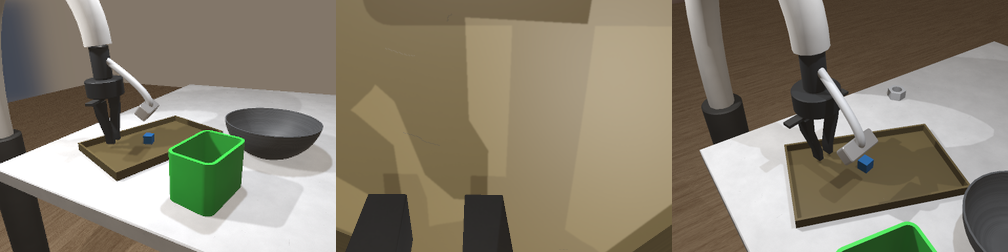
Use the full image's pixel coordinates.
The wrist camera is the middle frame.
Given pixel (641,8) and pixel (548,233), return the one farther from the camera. Pixel (548,233)
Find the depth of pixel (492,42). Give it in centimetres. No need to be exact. 9 cm
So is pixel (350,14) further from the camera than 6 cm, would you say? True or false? True
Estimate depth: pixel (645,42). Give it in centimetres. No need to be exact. 10 cm
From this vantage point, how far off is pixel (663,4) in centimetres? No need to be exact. 9 cm
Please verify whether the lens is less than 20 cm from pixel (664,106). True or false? True
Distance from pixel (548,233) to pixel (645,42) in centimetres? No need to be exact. 7 cm
